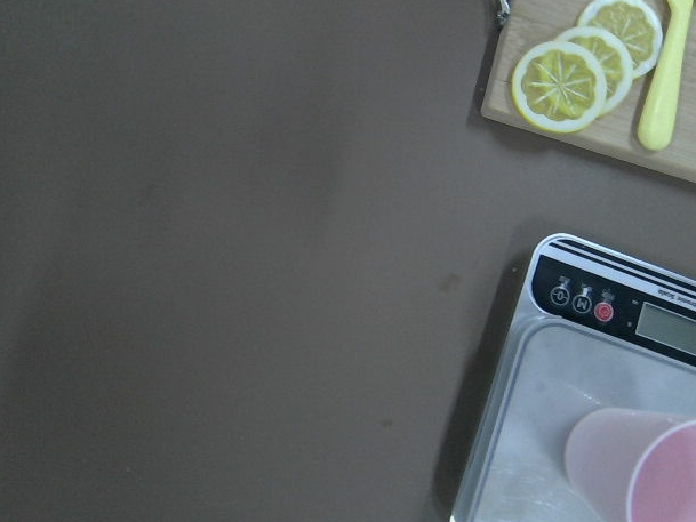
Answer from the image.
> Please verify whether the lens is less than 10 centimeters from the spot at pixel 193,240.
no
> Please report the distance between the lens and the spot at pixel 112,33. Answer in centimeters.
34.5
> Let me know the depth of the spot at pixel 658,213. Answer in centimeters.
35.4
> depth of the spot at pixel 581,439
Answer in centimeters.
28.5
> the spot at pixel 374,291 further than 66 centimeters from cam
no
